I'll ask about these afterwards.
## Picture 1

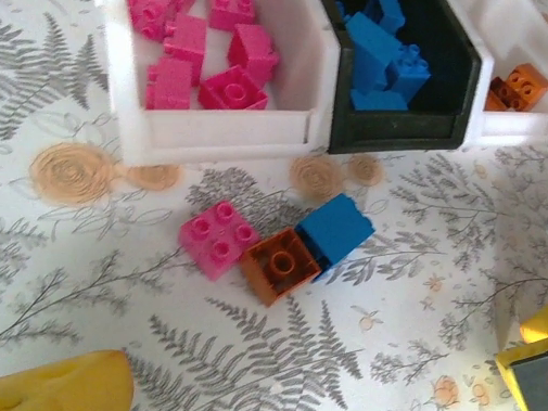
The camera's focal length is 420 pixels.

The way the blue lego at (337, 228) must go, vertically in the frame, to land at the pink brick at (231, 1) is up.
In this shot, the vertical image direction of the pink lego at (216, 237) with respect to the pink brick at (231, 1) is down.
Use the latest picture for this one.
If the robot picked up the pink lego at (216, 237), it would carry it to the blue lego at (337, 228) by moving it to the right in the frame.
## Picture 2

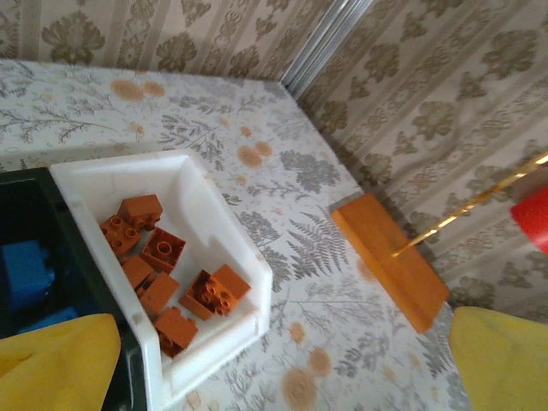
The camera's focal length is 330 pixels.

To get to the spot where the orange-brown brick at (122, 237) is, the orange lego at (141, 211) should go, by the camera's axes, 12 millimetres to the left, 22 millimetres down and 11 millimetres back.
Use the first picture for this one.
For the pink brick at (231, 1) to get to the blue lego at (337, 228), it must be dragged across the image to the right.
